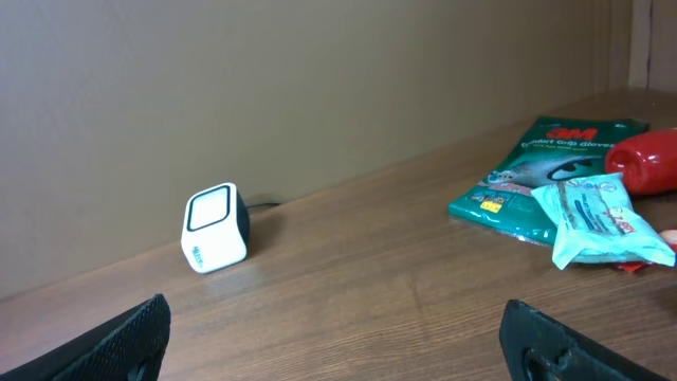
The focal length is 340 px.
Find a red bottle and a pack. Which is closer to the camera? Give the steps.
Red bottle: pixel (642, 157), depth ≈ 33.0 cm
Pack: pixel (557, 153), depth ≈ 45.5 cm
Compare the depths: 33.0 < 45.5
Closer to the camera: red bottle
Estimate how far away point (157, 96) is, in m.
0.552
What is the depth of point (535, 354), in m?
0.079
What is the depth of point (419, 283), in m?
0.355
